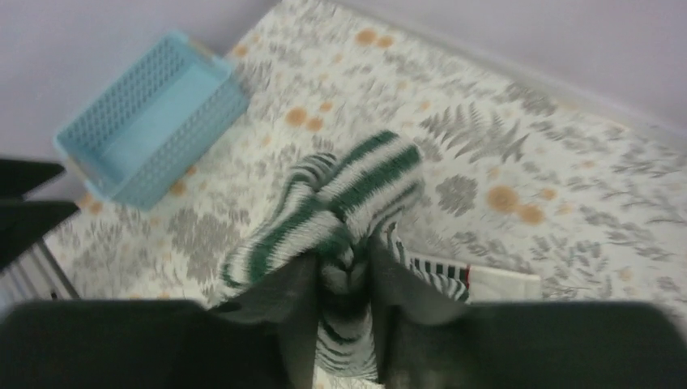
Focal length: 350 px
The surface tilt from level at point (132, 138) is 3°.
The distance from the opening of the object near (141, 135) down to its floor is 8.2 cm.
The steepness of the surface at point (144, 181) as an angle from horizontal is 83°.
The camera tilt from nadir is 27°.
